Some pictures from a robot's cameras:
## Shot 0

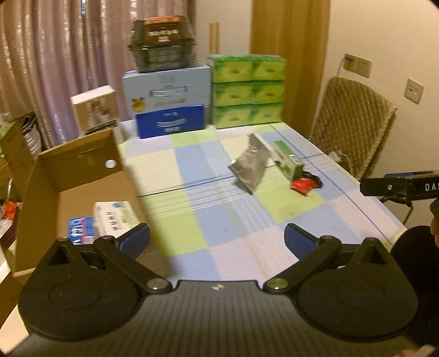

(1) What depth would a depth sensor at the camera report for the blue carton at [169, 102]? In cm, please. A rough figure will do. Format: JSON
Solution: {"result_cm": 61}
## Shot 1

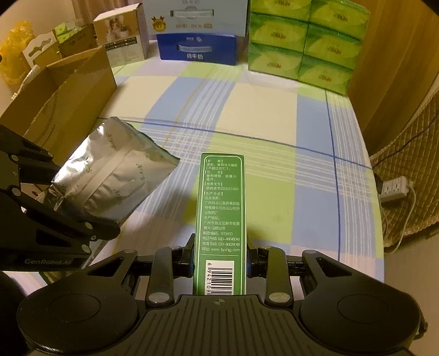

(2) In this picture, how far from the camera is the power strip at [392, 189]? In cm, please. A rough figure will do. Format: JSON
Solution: {"result_cm": 55}
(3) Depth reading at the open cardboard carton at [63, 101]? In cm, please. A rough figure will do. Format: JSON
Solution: {"result_cm": 26}
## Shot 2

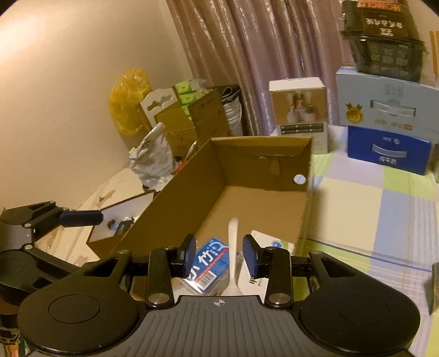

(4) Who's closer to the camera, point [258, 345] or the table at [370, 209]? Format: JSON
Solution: {"result": "point [258, 345]"}
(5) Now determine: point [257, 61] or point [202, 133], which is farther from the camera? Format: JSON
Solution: {"result": "point [257, 61]"}
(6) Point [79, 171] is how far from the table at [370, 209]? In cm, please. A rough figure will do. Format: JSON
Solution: {"result_cm": 161}
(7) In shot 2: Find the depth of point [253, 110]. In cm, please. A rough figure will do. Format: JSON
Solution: {"result_cm": 156}
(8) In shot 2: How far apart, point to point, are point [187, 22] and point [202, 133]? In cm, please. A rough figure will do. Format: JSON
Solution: {"result_cm": 129}
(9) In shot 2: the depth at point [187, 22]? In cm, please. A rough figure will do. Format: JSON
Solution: {"result_cm": 143}
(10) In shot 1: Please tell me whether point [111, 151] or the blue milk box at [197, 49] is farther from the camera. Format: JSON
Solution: {"result": "blue milk box at [197, 49]"}
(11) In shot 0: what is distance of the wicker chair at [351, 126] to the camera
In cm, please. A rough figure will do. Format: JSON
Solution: {"result_cm": 85}
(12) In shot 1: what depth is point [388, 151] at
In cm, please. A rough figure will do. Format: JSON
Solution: {"result_cm": 66}
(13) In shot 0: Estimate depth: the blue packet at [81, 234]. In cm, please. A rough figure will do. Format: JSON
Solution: {"result_cm": 28}
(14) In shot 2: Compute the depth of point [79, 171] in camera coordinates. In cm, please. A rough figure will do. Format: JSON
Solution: {"result_cm": 126}
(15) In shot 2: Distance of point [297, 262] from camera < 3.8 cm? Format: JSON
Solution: {"result": false}
